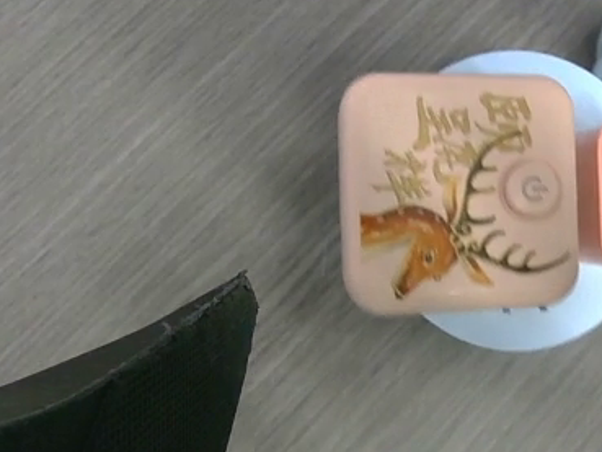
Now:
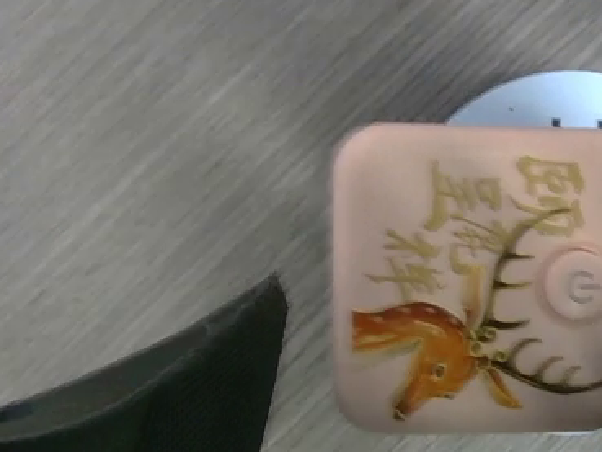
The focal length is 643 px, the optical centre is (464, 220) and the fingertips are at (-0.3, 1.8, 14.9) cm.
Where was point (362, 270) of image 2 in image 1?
[367, 181]
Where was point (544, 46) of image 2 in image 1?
[484, 36]
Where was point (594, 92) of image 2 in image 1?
[531, 66]
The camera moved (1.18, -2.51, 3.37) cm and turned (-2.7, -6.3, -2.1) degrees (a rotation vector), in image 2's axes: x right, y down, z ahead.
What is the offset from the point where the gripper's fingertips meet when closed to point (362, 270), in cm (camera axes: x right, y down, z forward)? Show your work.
Match in image 1: (367, 181)
Lens distortion: small
Without the rotation = (367, 181) rotated by (2.7, 6.3, 2.1) degrees = (440, 149)
Parallax in y = 149 - 270 = -121 px
Pixels from centre = 149 - 220 = -71 px
Depth = (focal length · move down - pixels from centre · move ahead) / parallax = (643 · (-2.51) - (-71) · 3.37) / (-121) = (-1613.93 - (-239.27)) / (-121) = -1374.66 / (-121) = 11.4 cm
Right of the camera = (x - centre x) · depth / focal length = (362 - 464) · 11.4 / 643 = -1.8 cm
Down from the camera = (y - centre y) · depth / focal length = (270 - 220) · 11.4 / 643 = 0.9 cm
From the fingertips = (right, down, depth) - fingertips = (-1.8, 0.9, 11.4) - (-0.3, 1.8, 14.9) = (-1.5, -0.9, -3.5) cm
Would closing now pinch that exact spot? no
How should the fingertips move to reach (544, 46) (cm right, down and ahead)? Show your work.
Match in image 1: (484, 36)
Lens distortion: small
Without the rotation = (484, 36) rotated by (2.7, 6.3, 2.1) degrees = (564, 3)
Parallax in y = 3 - 46 = -43 px
Pixels from centre = 3 - 220 = -217 px
Depth = (focal length · move down - pixels from centre · move ahead) / parallax = (643 · (-2.51) - (-217) · 3.37) / (-43) = (-1613.93 - (-731.29)) / (-43) = -882.64 / (-43) = 20.5 cm
Right of the camera = (x - centre x) · depth / focal length = (544 - 464) · 20.5 / 643 = 2.6 cm
Down from the camera = (y - centre y) · depth / focal length = (46 - 220) · 20.5 / 643 = -5.5 cm
From the fingertips = (right, down, depth) - fingertips = (2.6, -5.5, 20.5) - (-0.3, 1.8, 14.9) = (2.9, -7.3, 5.6) cm
Would closing now pinch that exact spot? no
